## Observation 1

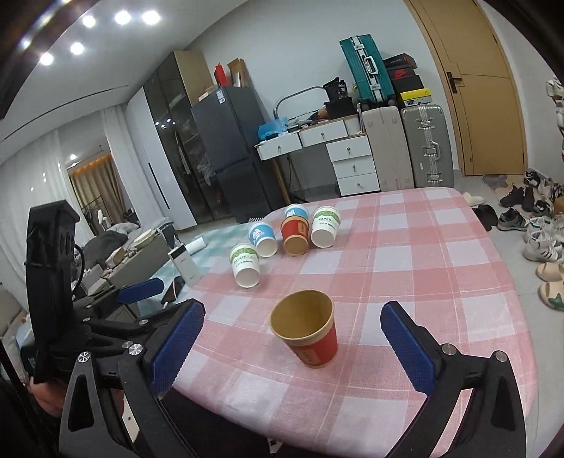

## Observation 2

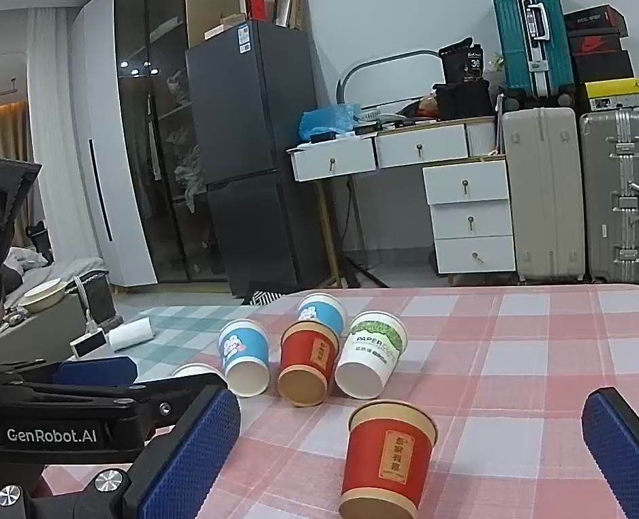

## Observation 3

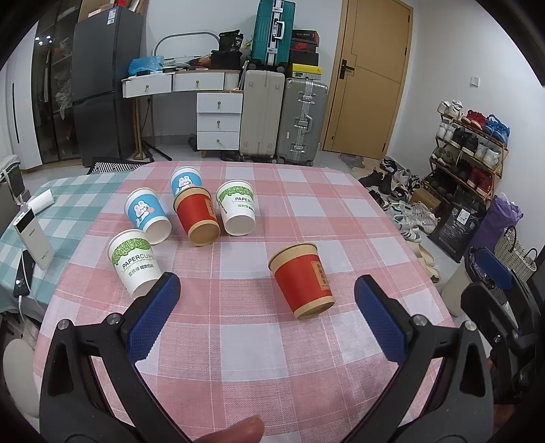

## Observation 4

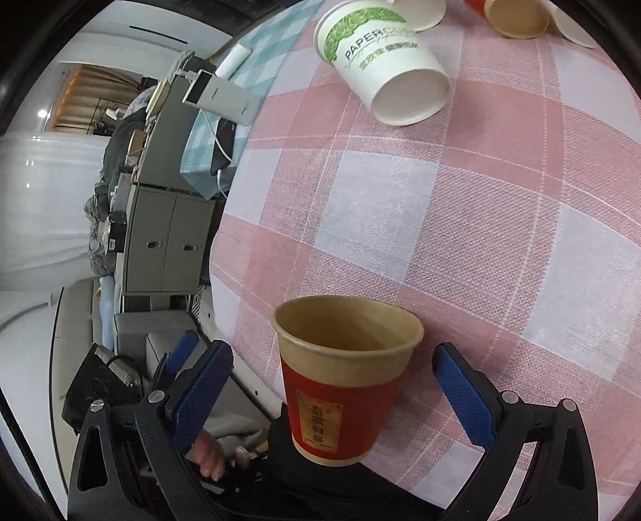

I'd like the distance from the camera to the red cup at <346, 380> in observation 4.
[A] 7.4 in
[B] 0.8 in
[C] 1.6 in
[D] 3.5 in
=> D
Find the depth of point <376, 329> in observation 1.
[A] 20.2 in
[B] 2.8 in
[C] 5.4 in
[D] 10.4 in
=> D
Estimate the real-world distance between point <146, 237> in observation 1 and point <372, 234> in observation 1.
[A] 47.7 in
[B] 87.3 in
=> A
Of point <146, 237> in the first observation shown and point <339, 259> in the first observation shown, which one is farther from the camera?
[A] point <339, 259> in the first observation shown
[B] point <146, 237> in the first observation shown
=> B
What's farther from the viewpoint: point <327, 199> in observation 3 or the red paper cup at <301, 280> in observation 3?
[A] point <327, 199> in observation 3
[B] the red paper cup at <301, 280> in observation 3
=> A
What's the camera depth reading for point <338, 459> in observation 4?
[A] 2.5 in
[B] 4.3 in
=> B
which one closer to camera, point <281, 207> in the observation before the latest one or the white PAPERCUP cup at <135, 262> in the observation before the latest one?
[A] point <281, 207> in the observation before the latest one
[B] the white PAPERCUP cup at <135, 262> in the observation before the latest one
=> B
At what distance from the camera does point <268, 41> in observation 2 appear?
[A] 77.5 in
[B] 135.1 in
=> A
